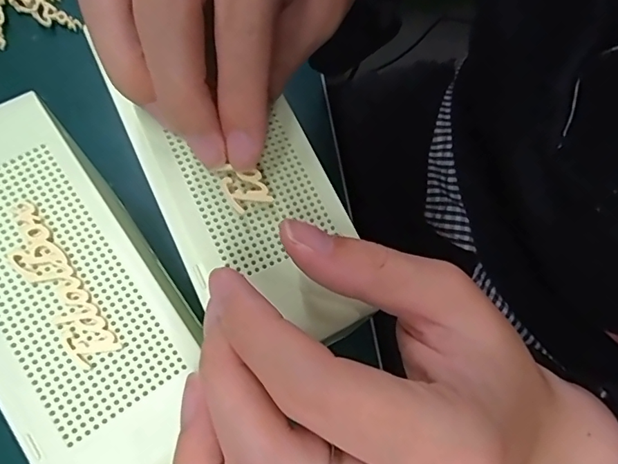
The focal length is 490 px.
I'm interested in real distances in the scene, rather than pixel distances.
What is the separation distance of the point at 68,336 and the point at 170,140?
68 millimetres

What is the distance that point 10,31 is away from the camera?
294 millimetres

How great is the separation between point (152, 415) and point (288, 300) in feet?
0.165

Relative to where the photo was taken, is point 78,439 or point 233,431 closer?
point 233,431

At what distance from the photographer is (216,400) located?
0.121 meters

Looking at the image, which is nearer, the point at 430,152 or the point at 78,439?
the point at 78,439

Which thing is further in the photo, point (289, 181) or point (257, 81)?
point (289, 181)

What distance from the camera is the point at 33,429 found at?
0.138 m

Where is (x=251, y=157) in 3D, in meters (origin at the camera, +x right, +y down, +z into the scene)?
(-0.017, -0.023, 0.152)

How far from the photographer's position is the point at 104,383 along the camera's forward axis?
0.143 metres

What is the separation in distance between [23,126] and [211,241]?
0.250 feet

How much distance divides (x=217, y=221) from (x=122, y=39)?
5.8cm

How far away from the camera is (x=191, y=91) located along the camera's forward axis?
0.140m

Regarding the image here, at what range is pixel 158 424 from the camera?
139 millimetres

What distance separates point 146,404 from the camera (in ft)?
0.465

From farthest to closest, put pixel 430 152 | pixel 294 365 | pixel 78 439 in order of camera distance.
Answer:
pixel 430 152
pixel 78 439
pixel 294 365

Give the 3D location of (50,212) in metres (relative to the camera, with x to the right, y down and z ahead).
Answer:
(-0.080, -0.006, 0.157)

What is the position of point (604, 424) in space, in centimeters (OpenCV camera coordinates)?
(10.6, 6.9, 17.2)

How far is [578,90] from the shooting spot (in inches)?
7.42

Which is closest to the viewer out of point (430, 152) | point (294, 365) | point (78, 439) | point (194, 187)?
point (294, 365)

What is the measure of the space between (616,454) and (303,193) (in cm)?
14.7

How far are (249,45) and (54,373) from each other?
107 mm

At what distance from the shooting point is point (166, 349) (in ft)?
0.484
